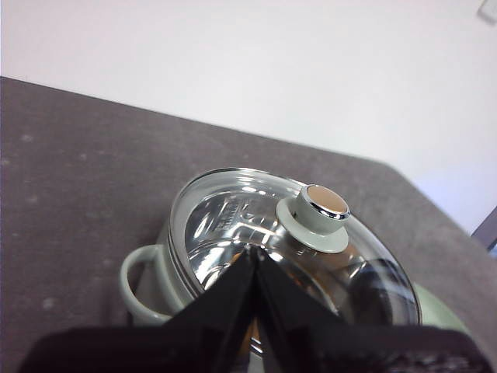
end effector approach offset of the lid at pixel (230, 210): 24.1 centimetres
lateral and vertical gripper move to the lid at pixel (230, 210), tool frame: 2.7 centimetres to the left and 8.9 centimetres down
